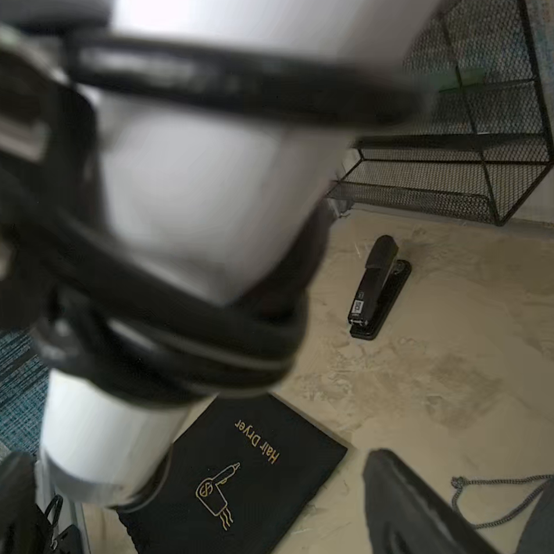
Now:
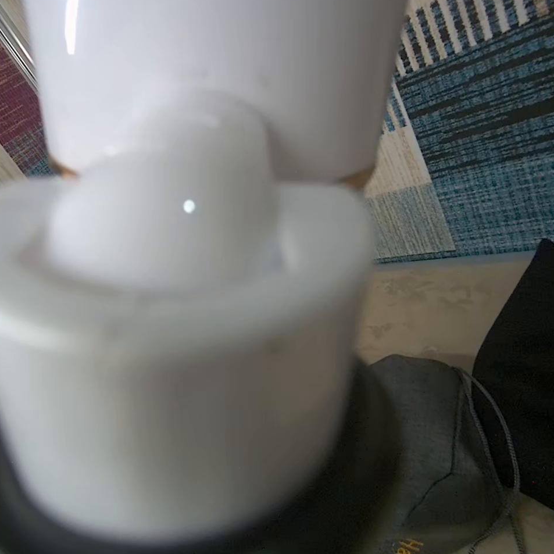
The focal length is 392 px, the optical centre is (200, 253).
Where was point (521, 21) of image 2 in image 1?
out of view
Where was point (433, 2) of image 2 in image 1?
out of view
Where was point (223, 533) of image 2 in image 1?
moved
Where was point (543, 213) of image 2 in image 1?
out of view
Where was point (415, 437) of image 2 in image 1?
out of view
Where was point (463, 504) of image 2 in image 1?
out of view
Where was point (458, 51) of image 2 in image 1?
out of view
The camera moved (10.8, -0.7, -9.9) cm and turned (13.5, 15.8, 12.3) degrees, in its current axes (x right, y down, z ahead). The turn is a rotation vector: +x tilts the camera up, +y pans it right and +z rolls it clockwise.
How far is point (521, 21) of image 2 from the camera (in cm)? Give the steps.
Same point in image 1: out of view, so can't triangulate
Depth by eye ~ 40.2 cm
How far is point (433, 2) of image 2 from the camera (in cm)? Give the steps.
Same point in image 1: out of view, so can't triangulate
Depth by eye ~ 43.0 cm
